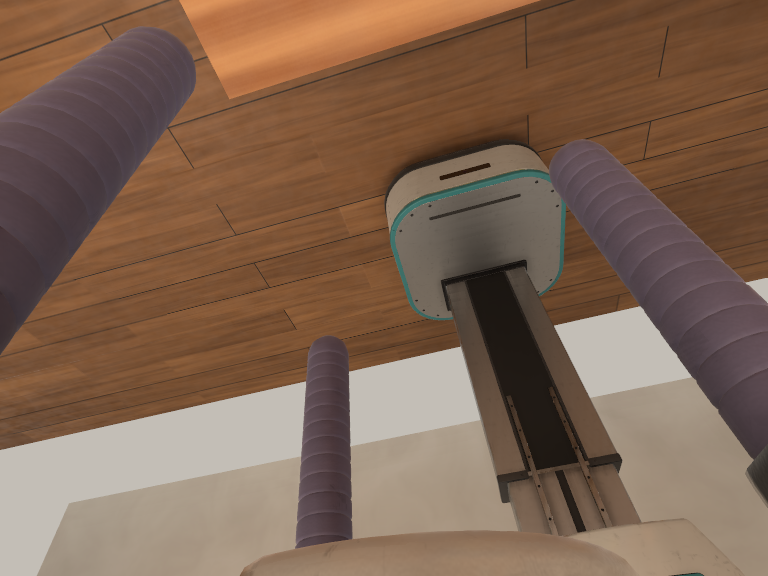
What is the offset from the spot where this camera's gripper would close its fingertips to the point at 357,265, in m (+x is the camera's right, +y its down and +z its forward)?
(-0.093, -0.059, 1.435)

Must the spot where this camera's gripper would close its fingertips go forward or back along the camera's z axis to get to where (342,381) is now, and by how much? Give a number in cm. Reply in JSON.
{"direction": "forward", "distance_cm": 2.1}

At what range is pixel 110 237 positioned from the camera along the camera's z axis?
1405 mm

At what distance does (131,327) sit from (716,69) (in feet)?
7.158

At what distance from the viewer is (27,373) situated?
185.0 cm

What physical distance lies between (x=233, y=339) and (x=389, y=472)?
3.981 feet

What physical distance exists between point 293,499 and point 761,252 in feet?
8.411

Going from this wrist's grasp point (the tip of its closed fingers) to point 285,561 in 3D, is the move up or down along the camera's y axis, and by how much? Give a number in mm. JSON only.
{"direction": "down", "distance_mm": 51}

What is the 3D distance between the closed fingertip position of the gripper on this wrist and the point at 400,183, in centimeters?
112.1

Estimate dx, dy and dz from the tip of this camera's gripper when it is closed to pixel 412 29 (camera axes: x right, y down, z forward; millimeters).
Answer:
(32, -207, 236)

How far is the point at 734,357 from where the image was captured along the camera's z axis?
68 millimetres

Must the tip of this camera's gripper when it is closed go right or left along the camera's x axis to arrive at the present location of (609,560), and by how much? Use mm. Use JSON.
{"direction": "right", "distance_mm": 31}

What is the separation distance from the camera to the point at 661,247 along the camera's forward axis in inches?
3.40

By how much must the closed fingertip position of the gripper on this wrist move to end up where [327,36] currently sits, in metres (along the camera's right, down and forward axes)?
(-0.044, -0.199, 0.235)

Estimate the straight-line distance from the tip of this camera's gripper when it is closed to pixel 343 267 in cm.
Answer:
144.5

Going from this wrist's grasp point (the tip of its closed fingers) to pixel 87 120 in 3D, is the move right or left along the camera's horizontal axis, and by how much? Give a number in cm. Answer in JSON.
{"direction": "left", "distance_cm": 3.7}

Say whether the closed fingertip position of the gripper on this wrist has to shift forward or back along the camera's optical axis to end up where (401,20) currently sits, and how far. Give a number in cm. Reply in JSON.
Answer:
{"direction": "forward", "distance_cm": 23.1}

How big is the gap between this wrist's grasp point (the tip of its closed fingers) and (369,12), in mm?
311

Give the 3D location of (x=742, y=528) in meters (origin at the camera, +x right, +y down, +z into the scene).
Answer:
(1.551, 1.041, 1.809)

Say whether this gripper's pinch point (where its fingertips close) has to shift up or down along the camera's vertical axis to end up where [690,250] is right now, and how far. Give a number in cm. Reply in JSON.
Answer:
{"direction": "down", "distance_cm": 1.8}
